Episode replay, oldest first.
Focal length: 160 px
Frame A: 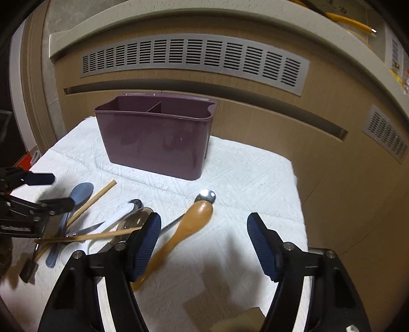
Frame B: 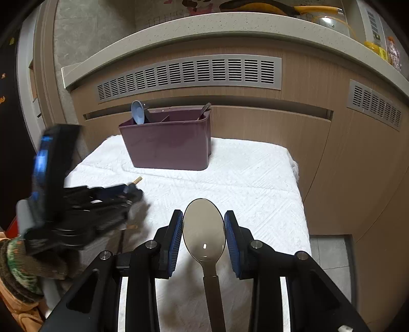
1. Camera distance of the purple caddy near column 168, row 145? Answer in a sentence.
The image puts the purple caddy near column 168, row 145 at a depth of 28.1 cm.
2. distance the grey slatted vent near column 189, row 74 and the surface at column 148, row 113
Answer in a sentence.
The segment joining the grey slatted vent near column 189, row 74 and the surface at column 148, row 113 has a length of 13.6 cm.
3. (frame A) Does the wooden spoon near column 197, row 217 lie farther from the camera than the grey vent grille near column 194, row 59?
nope
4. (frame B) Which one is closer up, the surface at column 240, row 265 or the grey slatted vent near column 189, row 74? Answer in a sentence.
The surface at column 240, row 265 and the grey slatted vent near column 189, row 74 differ in depth, and the closer of them is the surface at column 240, row 265.
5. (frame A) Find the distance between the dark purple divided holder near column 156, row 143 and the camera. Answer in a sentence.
The depth of the dark purple divided holder near column 156, row 143 is 20.3 cm.
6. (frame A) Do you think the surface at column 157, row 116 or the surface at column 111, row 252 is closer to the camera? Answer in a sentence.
Out of the surface at column 157, row 116 and the surface at column 111, row 252, closest to the camera is the surface at column 111, row 252.
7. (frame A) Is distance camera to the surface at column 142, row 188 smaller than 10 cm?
nope
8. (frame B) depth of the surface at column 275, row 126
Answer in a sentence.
The range from the camera to the surface at column 275, row 126 is 34.3 cm.
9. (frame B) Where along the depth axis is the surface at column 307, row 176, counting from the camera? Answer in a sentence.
From where the picture was taken, the surface at column 307, row 176 is about 39.2 cm away.
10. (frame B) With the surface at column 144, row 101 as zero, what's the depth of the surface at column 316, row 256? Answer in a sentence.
The distance from the camera to the surface at column 316, row 256 exceeds that to the surface at column 144, row 101 by 12.8 cm.
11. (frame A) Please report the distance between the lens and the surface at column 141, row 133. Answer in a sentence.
The surface at column 141, row 133 appears at a camera distance of 19.6 cm.
